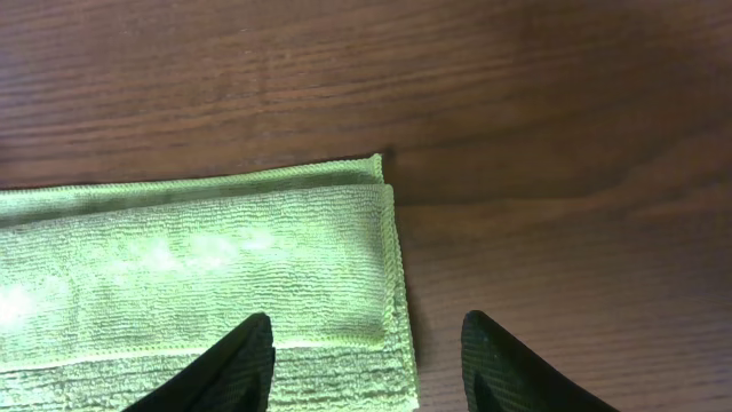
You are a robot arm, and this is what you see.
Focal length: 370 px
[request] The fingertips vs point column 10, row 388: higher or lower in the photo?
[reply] Higher.
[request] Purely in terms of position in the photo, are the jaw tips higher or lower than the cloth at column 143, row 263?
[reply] Lower.
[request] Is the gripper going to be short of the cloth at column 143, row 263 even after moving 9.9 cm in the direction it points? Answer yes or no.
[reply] No.
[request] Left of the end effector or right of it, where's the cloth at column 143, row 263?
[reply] Left.
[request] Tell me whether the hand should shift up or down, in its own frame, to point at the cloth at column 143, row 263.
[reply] Down.
